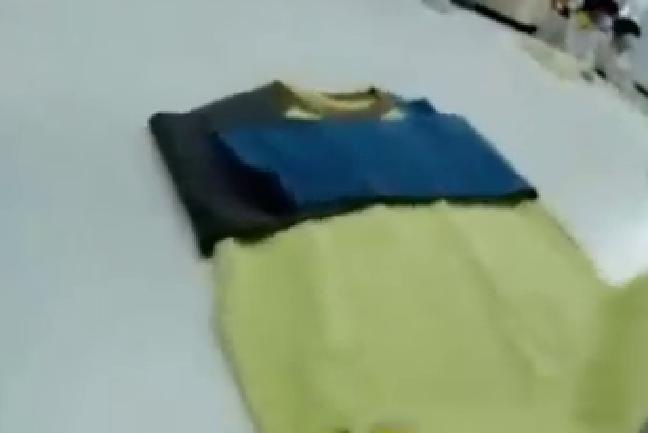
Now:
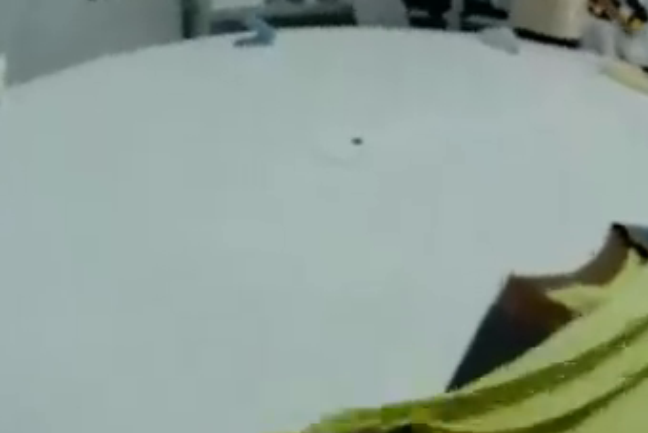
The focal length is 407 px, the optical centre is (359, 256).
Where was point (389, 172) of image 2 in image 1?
[256, 42]
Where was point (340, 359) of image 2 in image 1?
[187, 85]
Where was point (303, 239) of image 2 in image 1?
[197, 55]
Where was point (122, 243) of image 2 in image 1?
[118, 45]
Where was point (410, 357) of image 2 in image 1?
[214, 90]
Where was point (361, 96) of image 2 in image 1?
[275, 10]
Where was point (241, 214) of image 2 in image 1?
[175, 43]
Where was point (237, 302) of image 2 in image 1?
[159, 66]
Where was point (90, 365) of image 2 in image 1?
[94, 75]
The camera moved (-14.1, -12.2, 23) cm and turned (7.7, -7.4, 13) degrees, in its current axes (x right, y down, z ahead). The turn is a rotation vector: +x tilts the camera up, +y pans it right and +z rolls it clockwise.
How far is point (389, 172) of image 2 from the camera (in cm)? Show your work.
Match in image 1: (256, 42)
Lens distortion: too large to triangulate
Depth ~ 27.5 cm
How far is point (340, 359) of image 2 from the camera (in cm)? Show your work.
Match in image 1: (187, 85)
Lens distortion: too large to triangulate
Depth ~ 15.5 cm
